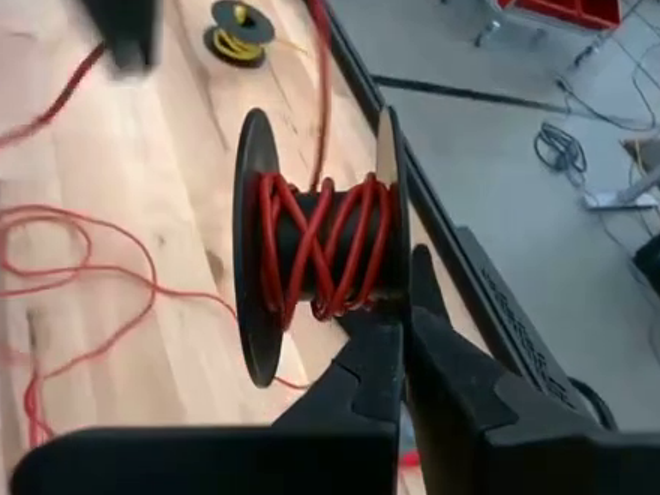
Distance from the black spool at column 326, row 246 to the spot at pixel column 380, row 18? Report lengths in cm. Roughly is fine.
264 cm

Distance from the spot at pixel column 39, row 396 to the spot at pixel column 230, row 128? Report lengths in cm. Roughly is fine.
27 cm

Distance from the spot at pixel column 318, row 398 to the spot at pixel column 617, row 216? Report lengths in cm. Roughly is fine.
272 cm

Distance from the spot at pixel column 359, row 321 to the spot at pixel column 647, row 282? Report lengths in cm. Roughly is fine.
225 cm

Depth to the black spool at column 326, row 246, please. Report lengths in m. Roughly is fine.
0.11 m

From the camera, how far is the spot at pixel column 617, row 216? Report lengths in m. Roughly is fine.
2.36 m

